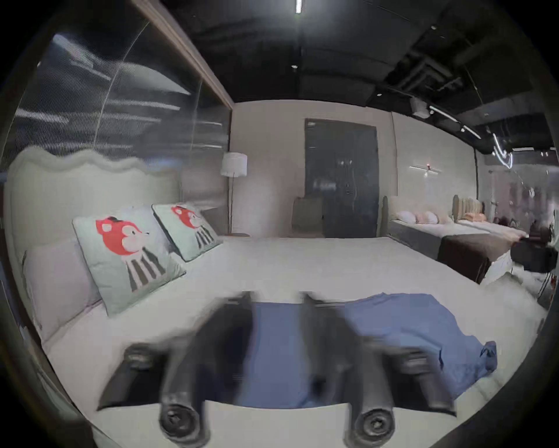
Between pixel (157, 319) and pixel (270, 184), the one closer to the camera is pixel (157, 319).
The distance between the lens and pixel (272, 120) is 2.66 metres.
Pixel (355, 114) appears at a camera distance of 2.54 metres.
